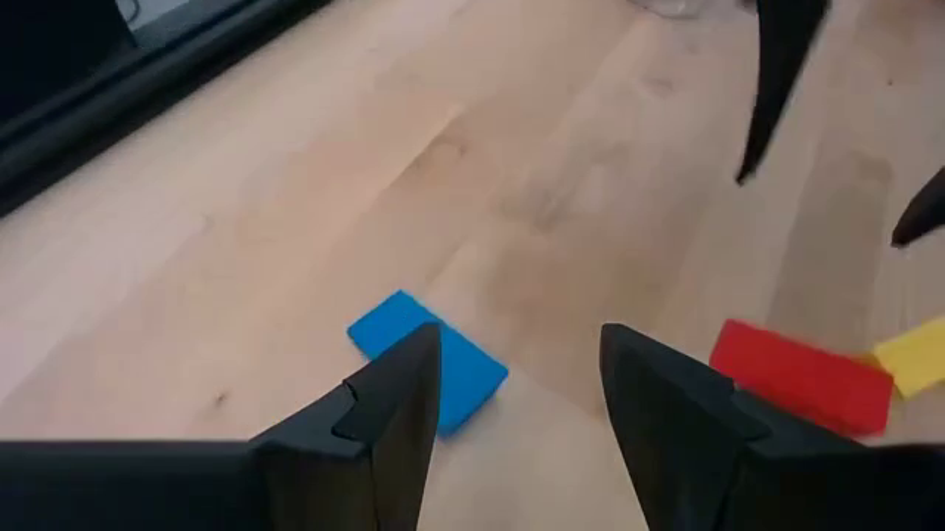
left shift needed to align gripper with the yellow block @ (x=910, y=354)?
(A) No
(B) Yes

(A)

how far is the blue block @ (x=474, y=375) off the gripper line vertically in the hand cam
(A) down by 4cm
(B) up by 4cm

(A)

Robot, how far are your fingertips from the red block @ (x=832, y=390)?
(A) 3cm
(B) 7cm
(C) 16cm

(C)

Work out how far the blue block @ (x=474, y=375) is from the camera's viewpoint.
(A) 17cm
(B) 37cm

(A)

